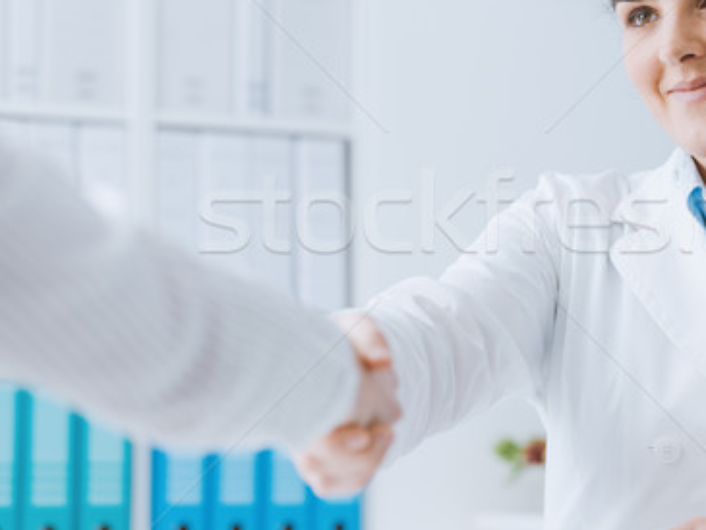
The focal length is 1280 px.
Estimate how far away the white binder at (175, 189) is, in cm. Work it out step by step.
Edge pixels: (180, 131), (182, 244)
Actual span ≈ 22.0 cm
Apparent span = √((182 − 180)² + (244 − 131)²) = 113 px
Depth = focal length × actual span / apparent span = 1280 × 22.0 / 113 = 249.2 cm
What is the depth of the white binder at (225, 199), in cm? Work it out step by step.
Edge pixels: (229, 133), (223, 263)
Actual span ≈ 25.4 cm
Apparent span = √((229 − 223)² + (263 − 133)²) = 130 px
Depth = focal length × actual span / apparent span = 1280 × 25.4 / 130 = 250.1 cm
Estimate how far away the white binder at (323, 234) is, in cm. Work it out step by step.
Edge pixels: (324, 137), (323, 309)
Actual span ≈ 34.4 cm
Apparent span = √((324 − 323)² + (309 − 137)²) = 172 px
Depth = focal length × actual span / apparent span = 1280 × 34.4 / 172 = 256.0 cm
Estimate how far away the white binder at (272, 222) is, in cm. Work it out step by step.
Edge pixels: (270, 136), (274, 283)
Actual span ≈ 29.2 cm
Apparent span = √((274 − 270)² + (283 − 136)²) = 147 px
Depth = focal length × actual span / apparent span = 1280 × 29.2 / 147 = 254.3 cm
